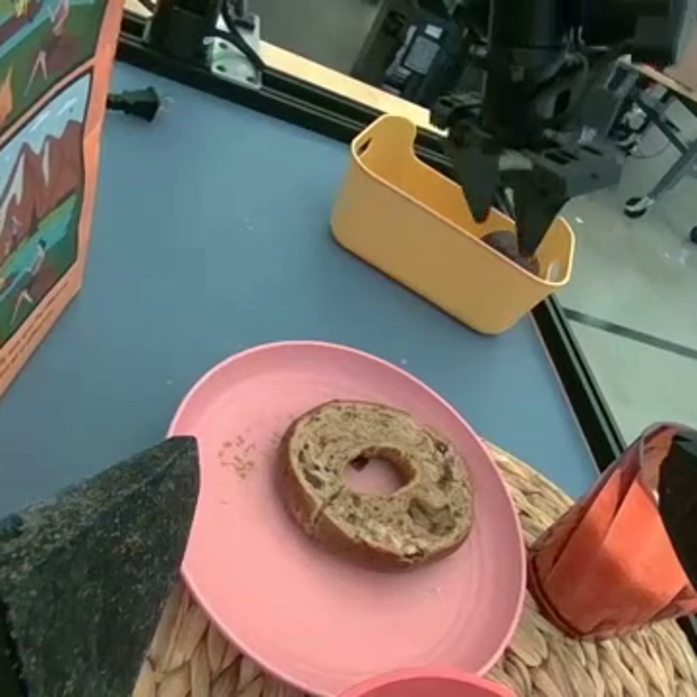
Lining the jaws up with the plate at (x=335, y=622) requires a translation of 23 millimeters left and 157 millimeters down.
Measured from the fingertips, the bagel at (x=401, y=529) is 210 millimeters away.
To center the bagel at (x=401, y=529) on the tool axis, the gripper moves 9 millimeters right and 134 millimeters down.
